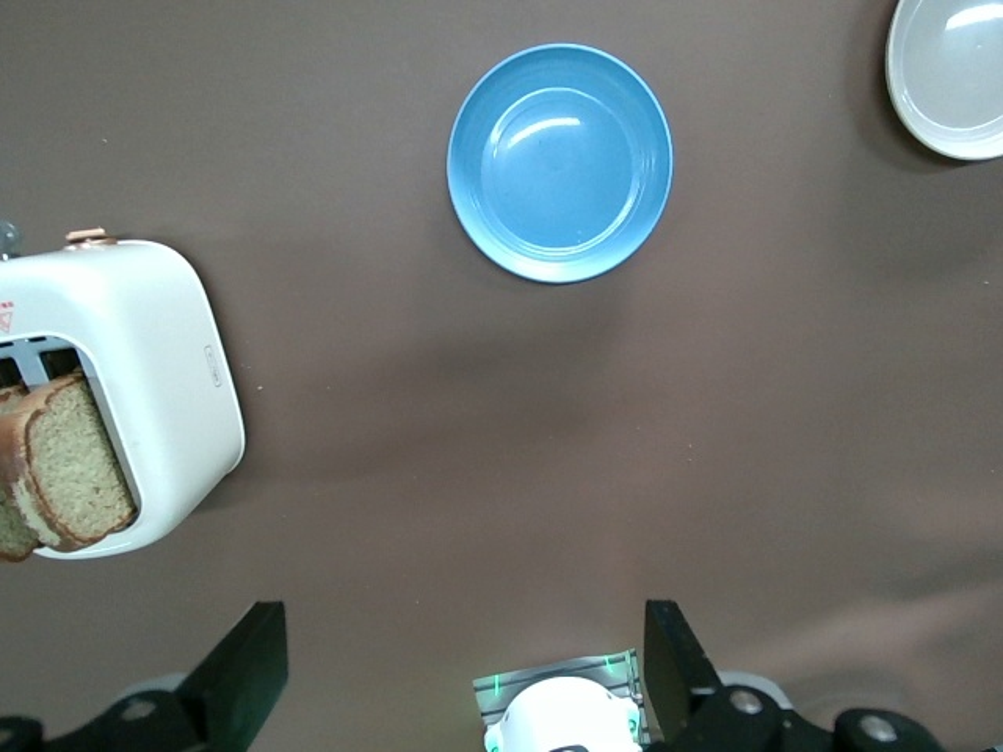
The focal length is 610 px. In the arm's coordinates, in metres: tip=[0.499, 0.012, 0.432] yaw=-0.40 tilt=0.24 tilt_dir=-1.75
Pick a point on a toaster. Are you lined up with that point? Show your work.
Toaster: pixel (105, 306)
Going straight down, the gripper lands at: (470, 305)
Error right in the image ≈ -0.247 m
Error up in the image ≈ 0.038 m
Image right, in the arm's axes = (cos(yaw), sin(yaw)) = (cos(-0.40), sin(-0.40)) = (0.921, -0.389)
Image up, in the arm's axes = (-sin(yaw), cos(yaw)) = (0.389, 0.921)
Move = error right × image right + error up × image up = -0.247 × (0.921, -0.389) + 0.038 × (0.389, 0.921) = (-0.213, 0.131) m
Goal = tip + move = (0.499, 0.012) + (-0.213, 0.131) = (0.286, 0.143) m
Length of the move = √((-0.213)² + 0.131²) = 0.250 m
Lined up (within 0.02 m)? 0.250 ≥ 0.02, so no
